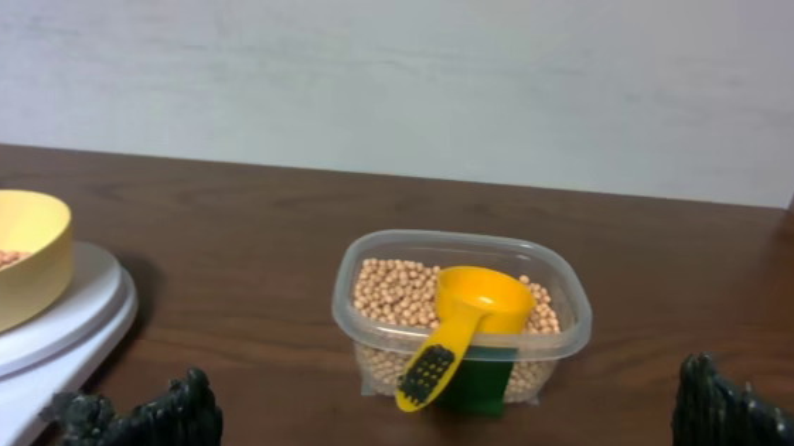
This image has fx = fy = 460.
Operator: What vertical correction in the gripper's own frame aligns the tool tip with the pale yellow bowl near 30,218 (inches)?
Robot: Down: 1.5 in.
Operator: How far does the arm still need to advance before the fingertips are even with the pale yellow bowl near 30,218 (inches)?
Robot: Approx. 8.7 in.
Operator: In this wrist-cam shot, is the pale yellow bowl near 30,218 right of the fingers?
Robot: No.
